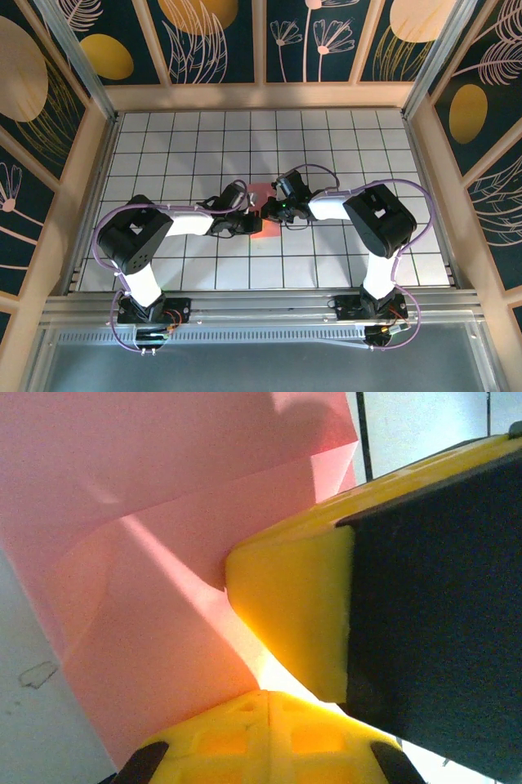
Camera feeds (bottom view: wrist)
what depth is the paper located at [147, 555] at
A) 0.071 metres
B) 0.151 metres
A) 0.071 metres
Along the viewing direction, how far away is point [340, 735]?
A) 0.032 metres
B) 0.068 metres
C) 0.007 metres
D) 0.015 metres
B) 0.068 metres
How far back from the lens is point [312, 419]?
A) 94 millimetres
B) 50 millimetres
A) 94 millimetres
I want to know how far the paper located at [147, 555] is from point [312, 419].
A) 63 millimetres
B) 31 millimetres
A) 63 millimetres
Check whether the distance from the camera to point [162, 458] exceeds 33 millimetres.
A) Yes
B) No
A) Yes
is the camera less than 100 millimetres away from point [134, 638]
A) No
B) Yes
B) Yes
